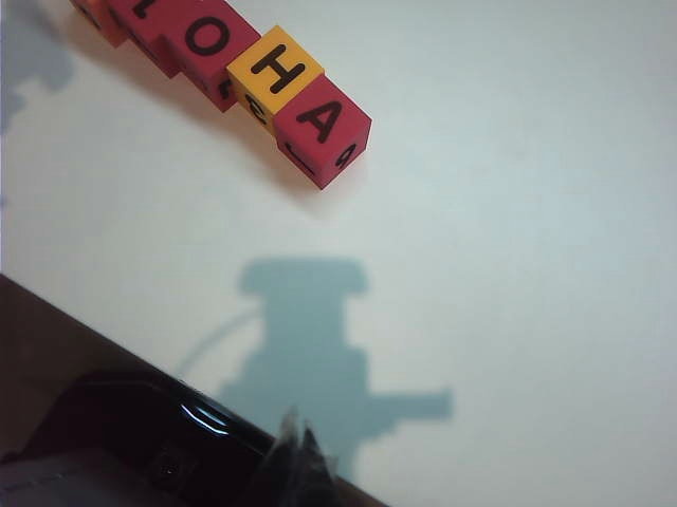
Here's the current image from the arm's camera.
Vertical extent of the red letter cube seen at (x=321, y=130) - 0.05 m
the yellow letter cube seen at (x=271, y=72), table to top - 0.05 m
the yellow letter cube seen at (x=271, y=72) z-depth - 0.34 m
